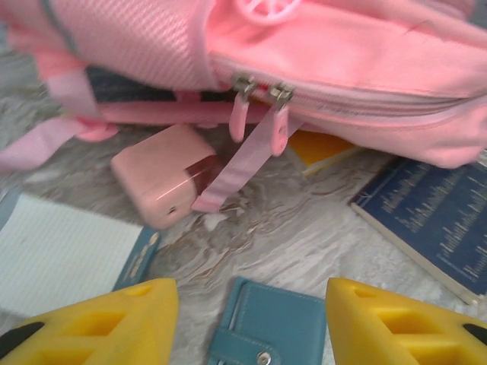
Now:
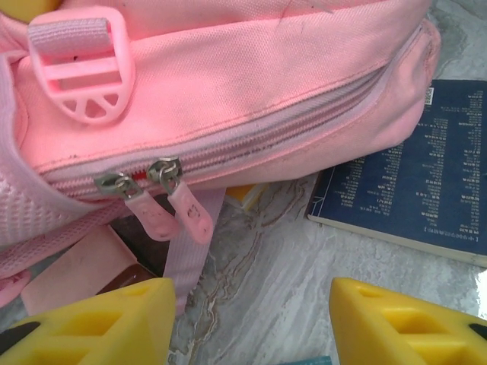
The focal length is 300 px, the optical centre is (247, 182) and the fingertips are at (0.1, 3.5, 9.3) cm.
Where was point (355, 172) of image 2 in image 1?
[404, 190]
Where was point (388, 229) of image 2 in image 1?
[410, 242]
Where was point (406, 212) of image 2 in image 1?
[429, 237]
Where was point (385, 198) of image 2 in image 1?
[418, 219]
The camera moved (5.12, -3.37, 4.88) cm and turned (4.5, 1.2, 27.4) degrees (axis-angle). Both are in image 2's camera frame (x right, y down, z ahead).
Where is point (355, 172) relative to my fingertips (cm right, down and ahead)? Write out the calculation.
Same point in image 1: (404, 190)
Lens distortion: small
With the camera's turn undone = (404, 190) rotated by (-4.5, -1.2, -27.4) degrees = (387, 142)
Disparity in x = 387 - 355 = 32 px
Pixels from centre = 387 - 247 = 140 px
Depth = (focal length * move right - pixels from centre * move ahead) / disparity = (300 * 5.12 - 140 * 4.88) / 32 = (1536 - 683.2) / 32 = 852.8 / 32 = 26.6 cm
Right of the camera: about 9.7 cm
Down from the camera: about -0.9 cm
Offset = (right, down, depth) - fingertips = (9.7, -0.9, 26.6) - (0.1, 3.5, 9.3) = (9.6, -4.4, 17.3) cm
Is that point where the fingertips would close? no
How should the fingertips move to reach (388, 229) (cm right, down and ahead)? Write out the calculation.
Same point in image 1: (410, 242)
Lens distortion: small
With the camera's turn undone = (410, 242) rotated by (-4.5, -1.2, -27.4) degrees = (418, 184)
Disparity in y = 184 - 229 = -45 px
Pixels from centre = 184 - 182 = 2 px
Depth = (focal length * move down - pixels from centre * move ahead) / disparity = (300 * (-3.37) - 2 * 4.88) / (-45) = (-1011 - 9.76) / (-45) = -1020.76 / (-45) = 22.7 cm
Right of the camera = (x - centre x) * depth / focal length = (388 - 247) * 22.7 / 300 = 10.7 cm
Down from the camera = (y - centre y) * depth / focal length = (229 - 182) * 22.7 / 300 = 3.6 cm
Offset = (right, down, depth) - fingertips = (10.7, 3.6, 22.7) - (0.1, 3.5, 9.3) = (10.6, 0.1, 13.4) cm
Is that point where the fingertips would close? no
